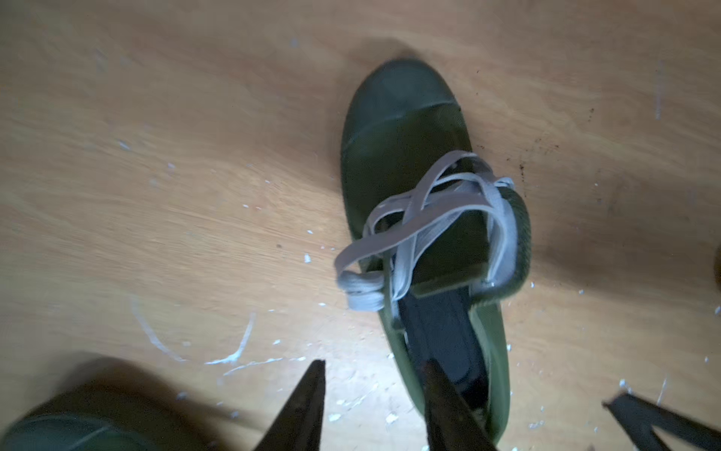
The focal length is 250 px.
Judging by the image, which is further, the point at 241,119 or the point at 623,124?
the point at 623,124

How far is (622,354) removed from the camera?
9.18 inches

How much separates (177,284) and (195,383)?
0.079m

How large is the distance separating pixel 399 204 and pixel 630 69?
25.2 centimetres

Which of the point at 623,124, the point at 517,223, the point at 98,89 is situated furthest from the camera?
the point at 623,124

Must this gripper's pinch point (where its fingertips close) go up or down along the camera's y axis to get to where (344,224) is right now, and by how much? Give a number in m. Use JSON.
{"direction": "up", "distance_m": 0.052}

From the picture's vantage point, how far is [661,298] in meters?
0.233

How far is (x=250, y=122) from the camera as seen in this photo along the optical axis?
0.657ft

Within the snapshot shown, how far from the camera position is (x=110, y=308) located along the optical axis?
0.202 metres

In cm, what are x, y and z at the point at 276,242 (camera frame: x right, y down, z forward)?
(-7.4, 1.2, 20.7)

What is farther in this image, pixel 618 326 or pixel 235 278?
pixel 618 326

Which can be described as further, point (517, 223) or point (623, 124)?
point (623, 124)

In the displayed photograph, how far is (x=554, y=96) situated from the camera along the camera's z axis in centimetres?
21.5

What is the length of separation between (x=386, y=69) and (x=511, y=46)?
0.115m

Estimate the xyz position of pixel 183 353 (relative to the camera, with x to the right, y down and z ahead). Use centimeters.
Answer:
(-15.3, 9.7, 20.8)

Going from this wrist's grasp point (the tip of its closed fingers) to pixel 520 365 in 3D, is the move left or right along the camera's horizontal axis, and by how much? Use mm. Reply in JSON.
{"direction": "right", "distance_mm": 138}

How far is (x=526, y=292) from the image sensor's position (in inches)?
8.82

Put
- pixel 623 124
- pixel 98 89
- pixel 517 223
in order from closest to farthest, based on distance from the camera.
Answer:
pixel 517 223
pixel 98 89
pixel 623 124

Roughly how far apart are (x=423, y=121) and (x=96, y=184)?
0.252 meters

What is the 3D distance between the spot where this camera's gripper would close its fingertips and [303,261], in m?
0.128

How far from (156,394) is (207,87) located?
23.8 centimetres

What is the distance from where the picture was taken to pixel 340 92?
203mm

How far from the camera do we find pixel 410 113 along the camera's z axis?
0.171 m

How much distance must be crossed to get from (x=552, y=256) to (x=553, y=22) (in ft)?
0.609

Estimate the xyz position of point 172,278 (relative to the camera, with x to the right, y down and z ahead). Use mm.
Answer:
(-158, 39, 204)

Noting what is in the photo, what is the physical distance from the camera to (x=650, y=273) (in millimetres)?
230

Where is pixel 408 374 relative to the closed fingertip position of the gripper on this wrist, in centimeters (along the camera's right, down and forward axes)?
(2.8, 4.5, 7.9)
